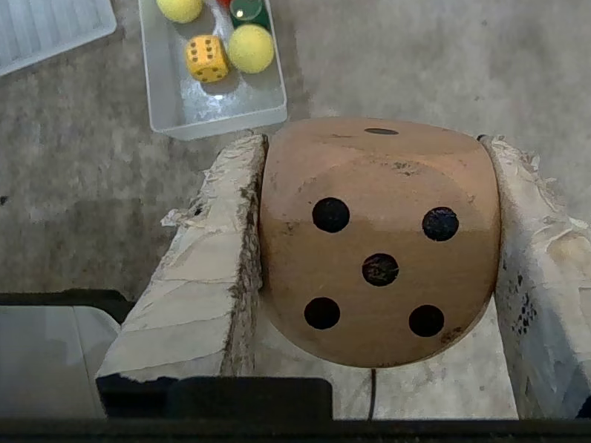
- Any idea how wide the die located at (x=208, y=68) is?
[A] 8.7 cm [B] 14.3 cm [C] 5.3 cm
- [C] 5.3 cm
